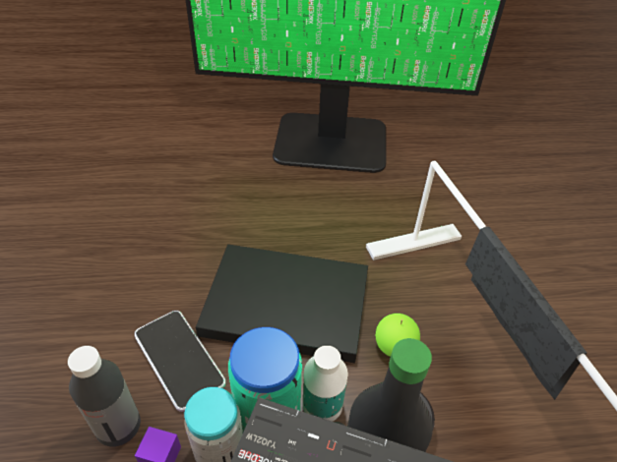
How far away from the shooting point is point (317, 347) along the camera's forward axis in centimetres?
73.0

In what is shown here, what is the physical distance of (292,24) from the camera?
2.996ft

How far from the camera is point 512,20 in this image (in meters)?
1.51

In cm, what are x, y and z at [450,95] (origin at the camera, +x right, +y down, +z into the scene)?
(32.2, -30.8, 122.4)

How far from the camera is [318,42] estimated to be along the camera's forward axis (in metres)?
0.93

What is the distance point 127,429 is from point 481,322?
505 mm

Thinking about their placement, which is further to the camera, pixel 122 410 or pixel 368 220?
pixel 368 220

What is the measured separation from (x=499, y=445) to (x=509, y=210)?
1.448 ft

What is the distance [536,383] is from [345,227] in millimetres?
379

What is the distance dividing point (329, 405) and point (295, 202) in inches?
16.23

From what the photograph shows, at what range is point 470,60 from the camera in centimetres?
92.8

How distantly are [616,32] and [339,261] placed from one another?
3.852ft

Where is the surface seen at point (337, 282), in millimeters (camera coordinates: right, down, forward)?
(43, 77, 808)

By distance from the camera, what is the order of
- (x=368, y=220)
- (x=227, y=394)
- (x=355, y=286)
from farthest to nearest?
1. (x=368, y=220)
2. (x=355, y=286)
3. (x=227, y=394)

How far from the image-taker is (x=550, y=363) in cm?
59.9

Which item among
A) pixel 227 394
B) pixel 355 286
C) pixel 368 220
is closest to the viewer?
pixel 227 394

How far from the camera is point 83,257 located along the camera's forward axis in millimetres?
861

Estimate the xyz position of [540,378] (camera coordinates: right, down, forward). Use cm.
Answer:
(28.2, 18.0, 65.3)

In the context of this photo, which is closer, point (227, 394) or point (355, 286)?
point (227, 394)

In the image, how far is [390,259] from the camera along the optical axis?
2.875 feet

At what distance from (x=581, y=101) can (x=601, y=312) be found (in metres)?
0.61

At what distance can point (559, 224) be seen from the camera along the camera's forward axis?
0.94 meters
